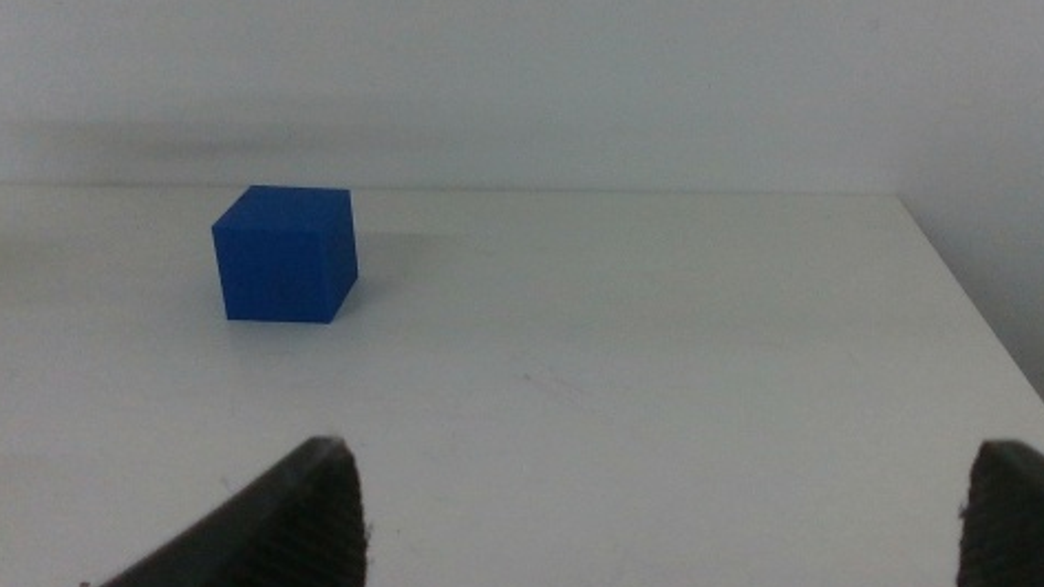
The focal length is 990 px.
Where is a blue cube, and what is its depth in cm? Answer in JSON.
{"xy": [288, 254], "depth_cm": 48.0}
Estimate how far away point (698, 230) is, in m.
0.613
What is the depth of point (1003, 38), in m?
0.625
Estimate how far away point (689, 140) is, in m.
0.651
